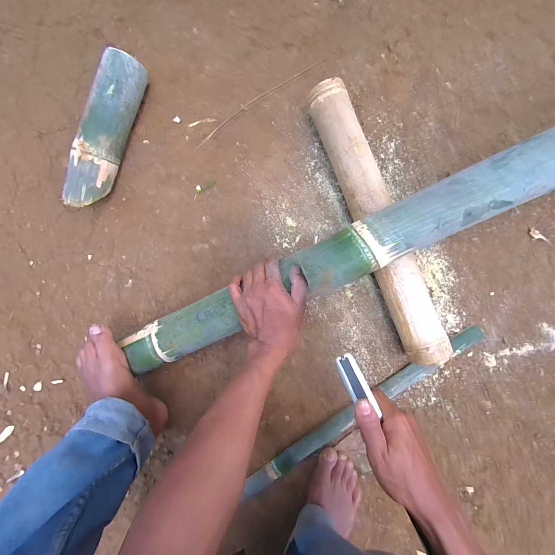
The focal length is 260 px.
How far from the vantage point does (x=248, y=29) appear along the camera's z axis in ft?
1.72

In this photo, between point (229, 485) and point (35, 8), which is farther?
point (35, 8)

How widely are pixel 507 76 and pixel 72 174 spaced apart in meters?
0.82

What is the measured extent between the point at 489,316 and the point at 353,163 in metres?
0.36

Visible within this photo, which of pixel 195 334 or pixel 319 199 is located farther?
pixel 319 199

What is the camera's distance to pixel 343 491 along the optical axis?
1.527 feet

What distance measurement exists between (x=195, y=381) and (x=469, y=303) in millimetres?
526

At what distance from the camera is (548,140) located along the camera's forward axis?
0.33 meters

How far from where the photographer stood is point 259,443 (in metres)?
0.51

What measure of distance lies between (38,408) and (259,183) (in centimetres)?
64.4

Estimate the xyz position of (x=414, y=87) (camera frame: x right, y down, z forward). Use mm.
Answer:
(259, -358, 493)

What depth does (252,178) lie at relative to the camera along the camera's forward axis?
51.6 cm

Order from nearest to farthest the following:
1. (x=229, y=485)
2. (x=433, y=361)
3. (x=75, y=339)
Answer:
(x=229, y=485) → (x=433, y=361) → (x=75, y=339)

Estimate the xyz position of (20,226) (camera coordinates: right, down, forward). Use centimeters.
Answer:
(-55.0, -11.0, 56.0)

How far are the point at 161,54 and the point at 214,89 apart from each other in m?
0.15

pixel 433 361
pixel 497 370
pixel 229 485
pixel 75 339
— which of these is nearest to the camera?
pixel 229 485

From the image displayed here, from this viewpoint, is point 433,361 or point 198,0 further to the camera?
point 198,0

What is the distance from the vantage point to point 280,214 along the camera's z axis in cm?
50.8

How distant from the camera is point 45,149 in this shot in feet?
1.84

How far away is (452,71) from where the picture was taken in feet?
1.59

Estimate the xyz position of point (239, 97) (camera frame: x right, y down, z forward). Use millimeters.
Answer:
(-75, -361, 524)

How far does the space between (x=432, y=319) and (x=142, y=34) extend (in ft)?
2.63

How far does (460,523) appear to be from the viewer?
262 millimetres
